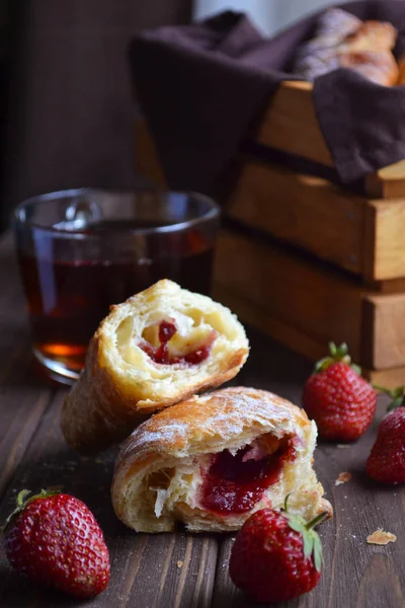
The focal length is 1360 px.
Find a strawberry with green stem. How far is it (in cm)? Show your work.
Location: (276, 555)
Opposite edges: (244, 592), (323, 513)
Size in pixels = √((323 − 244)² + (592 − 513)²) = 112 px
Physical size ≈ 3.7 cm
Depth = focal length × physical size ÷ size in pixels = 1360 × 3.7 ÷ 112 = 44.9 cm
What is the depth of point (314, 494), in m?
0.510
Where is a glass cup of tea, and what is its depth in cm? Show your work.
Location: (103, 259)
Opposite edges: (28, 304), (209, 199)
Size in pixels = √((209 − 28)² + (304 − 199)²) = 209 px
Physical size ≈ 9.6 cm
Depth = focal length × physical size ÷ size in pixels = 1360 × 9.6 ÷ 209 = 62.5 cm
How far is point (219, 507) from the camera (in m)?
0.503
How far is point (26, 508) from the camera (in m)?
0.474
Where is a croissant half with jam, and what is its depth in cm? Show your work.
Location: (217, 464)
Opposite edges: (113, 484), (314, 444)
Size in pixels = √((314 − 113)² + (484 − 444)²) = 205 px
Physical size ≈ 7.6 cm
Depth = focal length × physical size ÷ size in pixels = 1360 × 7.6 ÷ 205 = 50.4 cm
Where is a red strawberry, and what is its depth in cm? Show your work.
Location: (339, 397)
Opposite edges: (330, 343), (347, 440)
Size in pixels = √((347 − 330)² + (440 − 343)²) = 98 px
Physical size ≈ 4.1 cm
Depth = focal length × physical size ÷ size in pixels = 1360 × 4.1 ÷ 98 = 56.9 cm
